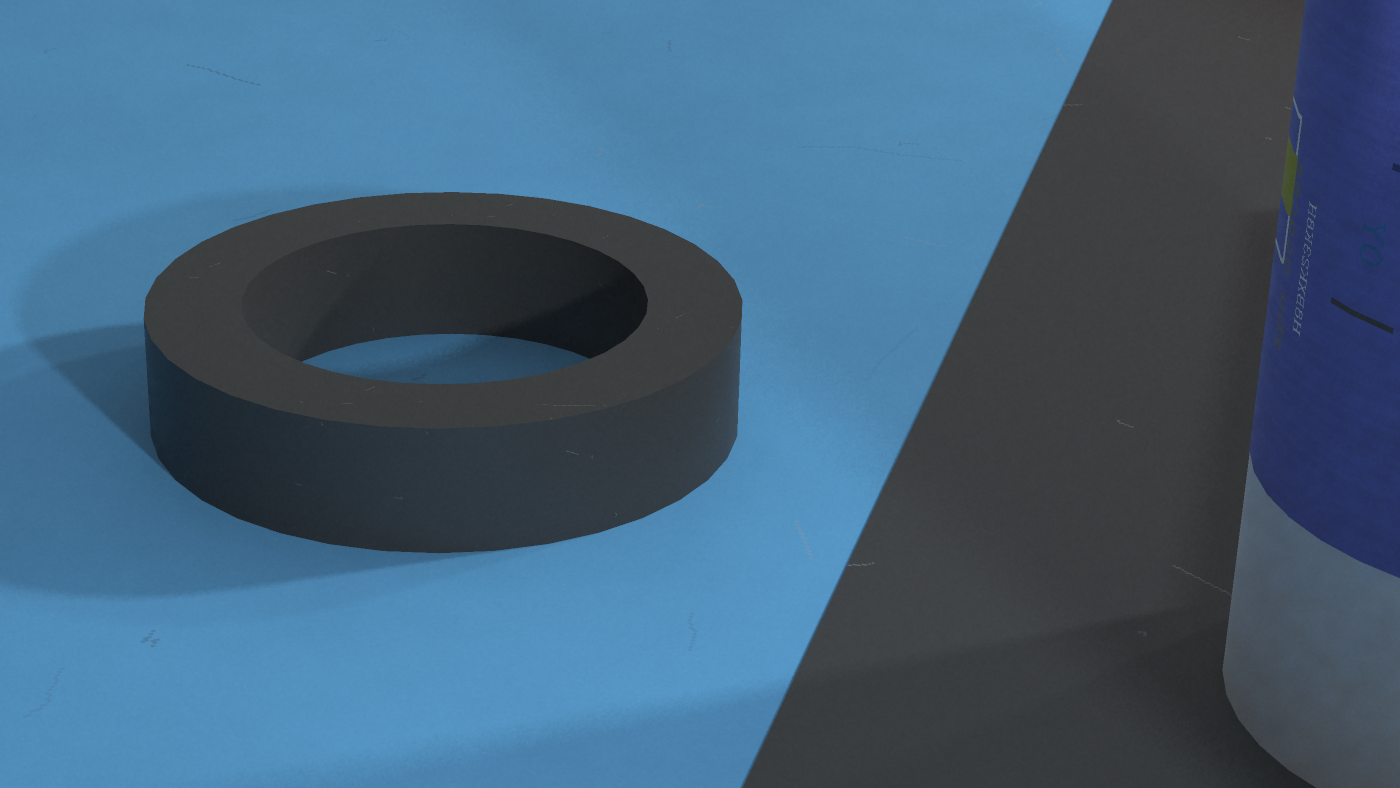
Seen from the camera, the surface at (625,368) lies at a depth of 50 centimeters.
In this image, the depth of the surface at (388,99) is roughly 70 centimeters.
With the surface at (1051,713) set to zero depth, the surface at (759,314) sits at 14 centimeters.
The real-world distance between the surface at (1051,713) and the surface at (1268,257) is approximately 21 centimeters.
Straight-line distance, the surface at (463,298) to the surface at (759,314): 6 centimeters.
